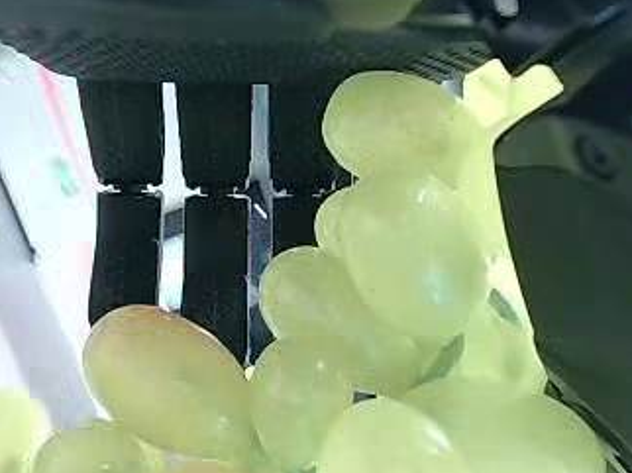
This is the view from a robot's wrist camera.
how much further is the point at 159,216 than the point at 542,354 from the cam
Give it in meters. Format: JSON Answer: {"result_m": 0.058}
Estimate how far the point at 265,366 lies from the point at 24,42 in the physical scene. Give it in meters. Format: JSON Answer: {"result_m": 0.056}
Find the distance between the point at 265,366 and the camera. Give it in meters. Format: JSON Answer: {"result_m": 0.088}
Tell me the distance from the viewpoint to the point at 24,42. Give it in meters. Format: JSON Answer: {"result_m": 0.075}
Which of the point at 556,352 or the point at 334,128 is the shorter distance from the camera? Format: JSON Answer: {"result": "point at 556,352"}
i need the depth for the point at 407,103
Give it in meters. Format: JSON Answer: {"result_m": 0.092}
